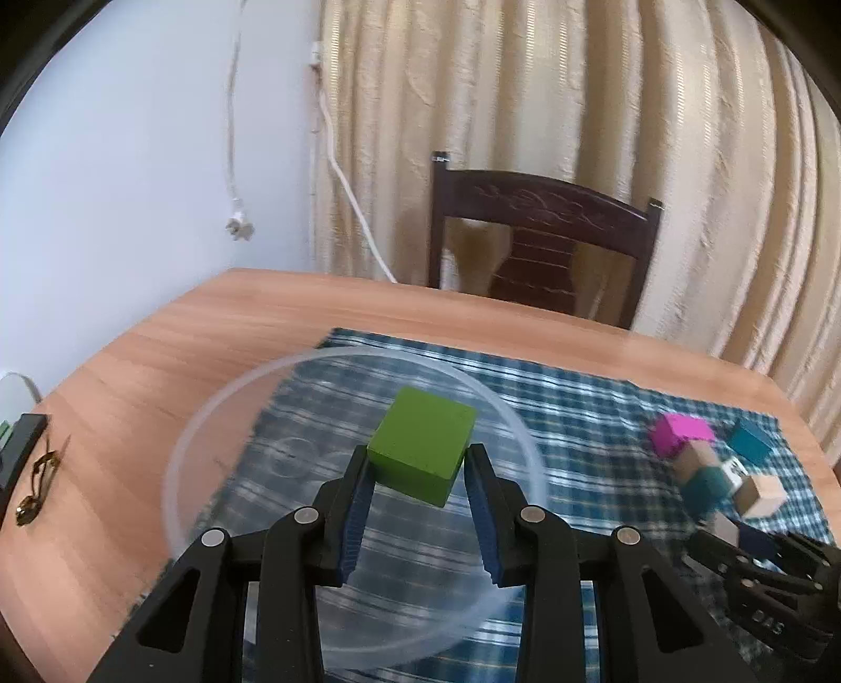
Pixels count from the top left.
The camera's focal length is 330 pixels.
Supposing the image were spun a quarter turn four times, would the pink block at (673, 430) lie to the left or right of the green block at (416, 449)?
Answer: right
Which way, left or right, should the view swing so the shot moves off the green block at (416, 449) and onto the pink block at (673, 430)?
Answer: right
